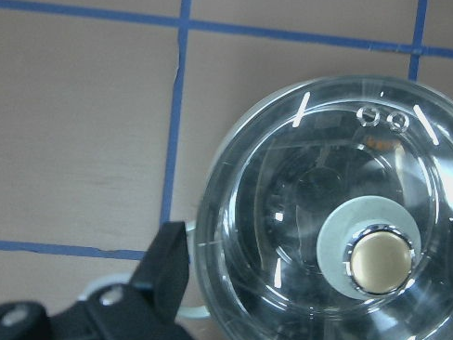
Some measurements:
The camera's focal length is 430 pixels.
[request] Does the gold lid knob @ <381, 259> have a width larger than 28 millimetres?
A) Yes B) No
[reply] A
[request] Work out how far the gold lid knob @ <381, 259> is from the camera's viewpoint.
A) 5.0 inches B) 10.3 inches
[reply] B
